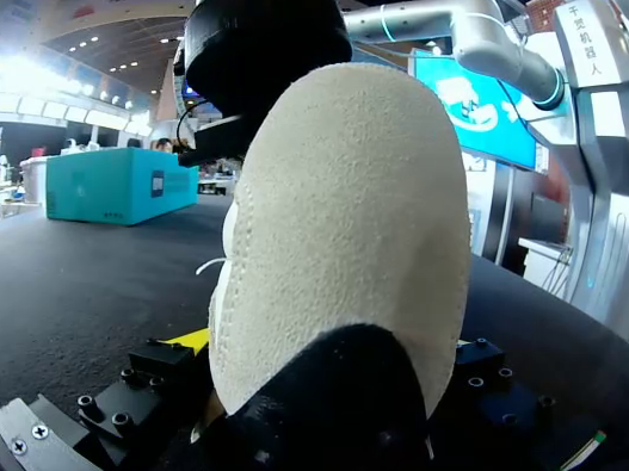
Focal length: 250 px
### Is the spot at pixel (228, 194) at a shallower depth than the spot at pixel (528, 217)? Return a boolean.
False

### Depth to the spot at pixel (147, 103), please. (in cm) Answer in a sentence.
From the lens, the spot at pixel (147, 103) is about 466 cm away.

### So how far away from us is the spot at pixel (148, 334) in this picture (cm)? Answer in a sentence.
The photo places the spot at pixel (148, 334) at a depth of 13 cm.

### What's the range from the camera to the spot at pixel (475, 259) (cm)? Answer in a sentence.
The spot at pixel (475, 259) lies at roughly 38 cm from the camera.

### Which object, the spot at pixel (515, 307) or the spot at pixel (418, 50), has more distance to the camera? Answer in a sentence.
As for the spot at pixel (515, 307) and the spot at pixel (418, 50), the farther away is the spot at pixel (418, 50).

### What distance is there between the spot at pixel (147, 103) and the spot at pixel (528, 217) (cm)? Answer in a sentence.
The estimated distance from the spot at pixel (528, 217) to the spot at pixel (147, 103) is 740 cm.

